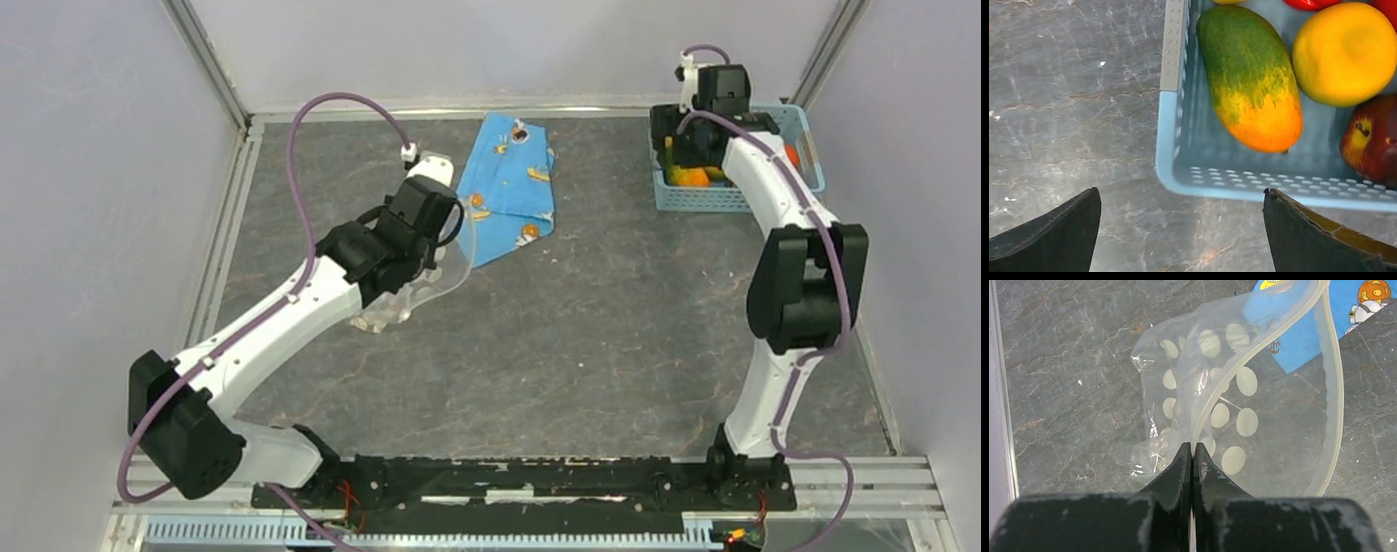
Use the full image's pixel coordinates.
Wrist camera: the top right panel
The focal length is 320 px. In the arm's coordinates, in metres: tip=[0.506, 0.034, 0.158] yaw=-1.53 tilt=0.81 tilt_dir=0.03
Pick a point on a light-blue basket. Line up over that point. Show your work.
Light-blue basket: at (1172, 50)
Spot straight below the gripper: (1180, 174)
Error right in the picture ≈ -0.005 m
Error up in the picture ≈ 0.079 m
Picture right, in the arm's axes = (cos(yaw), sin(yaw)) = (cos(-1.53), sin(-1.53)) = (0.041, -0.999)
Picture up, in the arm's axes = (-sin(yaw), cos(yaw)) = (0.999, 0.041)
Move = error right · picture right + error up · picture up = -0.005 · (0.041, -0.999) + 0.079 · (0.999, 0.041) = (0.079, 0.008) m
New position = tip + move = (0.506, 0.034) + (0.079, 0.008) = (0.585, 0.042) m
Length of the move = √(0.079² + 0.008²) = 0.079 m
Lined up to begin with (within 0.02 m)? 0.079 ≥ 0.02, so no
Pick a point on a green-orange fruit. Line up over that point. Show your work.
Green-orange fruit: at (1250, 73)
Spot straight below the gripper: (1180, 174)
Error right in the picture ≈ 0.049 m
Error up in the picture ≈ 0.069 m
Picture right, in the arm's axes = (cos(yaw), sin(yaw)) = (cos(-1.53), sin(-1.53)) = (0.041, -0.999)
Picture up, in the arm's axes = (-sin(yaw), cos(yaw)) = (0.999, 0.041)
Move = error right · picture right + error up · picture up = 0.049 · (0.041, -0.999) + 0.069 · (0.999, 0.041) = (0.071, -0.046) m
New position = tip + move = (0.506, 0.034) + (0.071, -0.046) = (0.577, -0.012) m
Length of the move = √(0.071² + (-0.046)²) = 0.085 m
Lined up to begin with (within 0.02 m)? 0.085 ≥ 0.02, so no
